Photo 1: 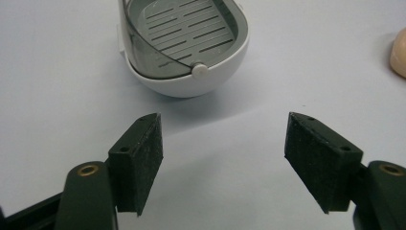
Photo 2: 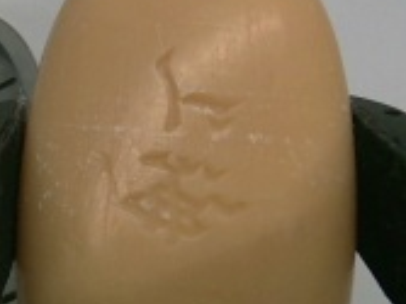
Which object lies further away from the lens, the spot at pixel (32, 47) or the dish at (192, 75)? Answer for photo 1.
the spot at pixel (32, 47)

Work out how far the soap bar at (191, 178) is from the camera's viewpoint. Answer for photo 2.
roughly 8.0 centimeters

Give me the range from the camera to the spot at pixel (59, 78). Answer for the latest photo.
roughly 8.5 centimeters

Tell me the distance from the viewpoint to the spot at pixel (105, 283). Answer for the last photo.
roughly 7.6 centimeters

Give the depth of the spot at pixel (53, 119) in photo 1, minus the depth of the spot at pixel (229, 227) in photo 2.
7.5 centimeters

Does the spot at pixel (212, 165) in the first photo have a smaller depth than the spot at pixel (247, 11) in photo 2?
no

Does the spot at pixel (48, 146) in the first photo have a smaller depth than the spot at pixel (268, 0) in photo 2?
no

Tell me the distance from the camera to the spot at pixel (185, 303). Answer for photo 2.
roughly 7.6 centimeters

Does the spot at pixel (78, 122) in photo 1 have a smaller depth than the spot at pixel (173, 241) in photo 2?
no

